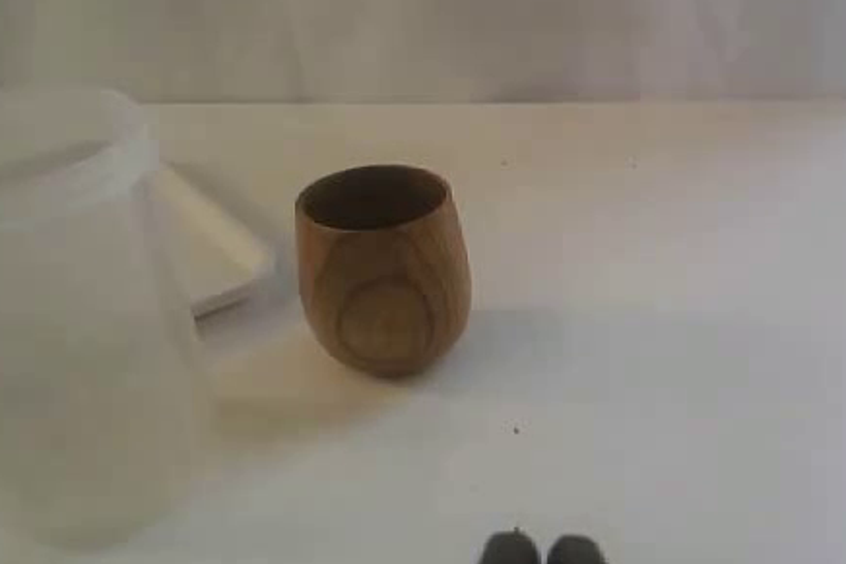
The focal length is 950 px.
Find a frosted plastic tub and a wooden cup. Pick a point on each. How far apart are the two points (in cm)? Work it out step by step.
Frosted plastic tub: pixel (37, 301), depth ≈ 31.1 cm
Wooden cup: pixel (385, 266), depth ≈ 41.9 cm
Difference in the image plane ≈ 9.8 cm
Depth difference = 41.9 − 31.1 = 10.8 cm
Total distance = √(difference in the image plane² + depth difference²) = √(9.8² + 10.8²) = 14.6 cm
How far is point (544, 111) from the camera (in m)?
0.776
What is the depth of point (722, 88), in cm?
76.5
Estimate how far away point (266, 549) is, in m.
0.375
